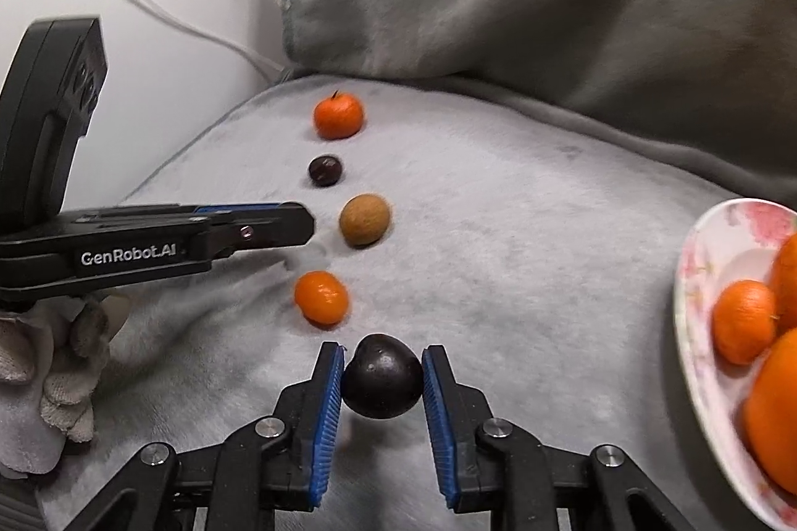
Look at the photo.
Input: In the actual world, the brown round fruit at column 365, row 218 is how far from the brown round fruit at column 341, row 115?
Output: about 122 millimeters
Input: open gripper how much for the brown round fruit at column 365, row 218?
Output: about 29 millimeters
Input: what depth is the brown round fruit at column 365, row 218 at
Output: about 201 millimeters
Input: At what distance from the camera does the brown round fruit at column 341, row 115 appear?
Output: about 280 millimeters
